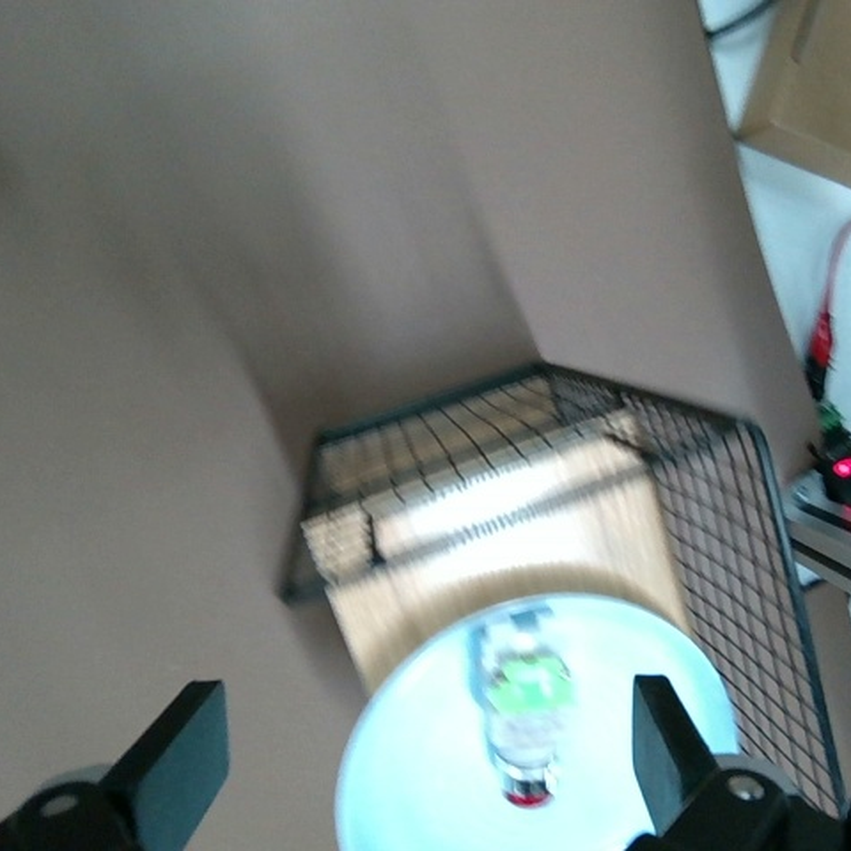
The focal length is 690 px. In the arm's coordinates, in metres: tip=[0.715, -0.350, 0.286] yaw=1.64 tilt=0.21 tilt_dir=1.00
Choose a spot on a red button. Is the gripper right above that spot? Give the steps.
Red button: at (525, 706)
Going straight down, the gripper lands at: (400, 515)
Offset right in the image ~ 0.047 m
Offset up in the image ~ -0.077 m
Image right, in the arm's axes = (cos(yaw), sin(yaw)) = (cos(1.64), sin(1.64)) = (-0.069, 0.998)
Image up, in the arm's axes = (-sin(yaw), cos(yaw)) = (-0.998, -0.069)
Move = offset right * image right + offset up * image up = 0.047 * (-0.069, 0.998) + (-0.077) * (-0.998, -0.069) = (0.074, 0.052) m
Goal = tip + move = (0.715, -0.350) + (0.074, 0.052) = (0.789, -0.298) m
Length of the move = sqrt(0.074**2 + 0.052**2) = 0.090 m
Lined up (within 0.02 m)? 0.090 >= 0.02, so no
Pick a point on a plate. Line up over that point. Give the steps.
Plate: at (419, 802)
Going straight down, the gripper lands at: (400, 515)
Offset right in the image ~ 0.002 m
Offset up in the image ~ -0.132 m
Image right, in the arm's axes = (cos(yaw), sin(yaw)) = (cos(1.64), sin(1.64)) = (-0.069, 0.998)
Image up, in the arm's axes = (-sin(yaw), cos(yaw)) = (-0.998, -0.069)
Move = offset right * image right + offset up * image up = 0.002 * (-0.069, 0.998) + (-0.132) * (-0.998, -0.069) = (0.132, 0.011) m
Goal = tip + move = (0.715, -0.350) + (0.132, 0.011) = (0.847, -0.339) m
Length of the move = sqrt(0.132**2 + 0.011**2) = 0.132 m
Lined up before the move (within 0.02 m)? 0.132 >= 0.02, so no
